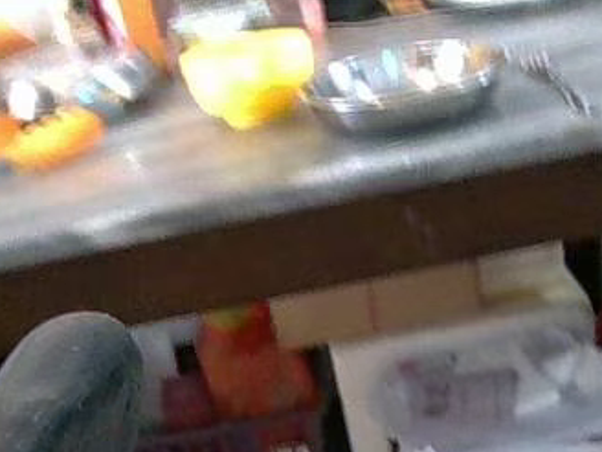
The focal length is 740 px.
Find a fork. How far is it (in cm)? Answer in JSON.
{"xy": [538, 67], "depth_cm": 59.0}
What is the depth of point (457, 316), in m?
1.087
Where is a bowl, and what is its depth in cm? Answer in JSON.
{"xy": [384, 103], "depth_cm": 48.0}
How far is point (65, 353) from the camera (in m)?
0.085
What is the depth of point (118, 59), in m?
0.708
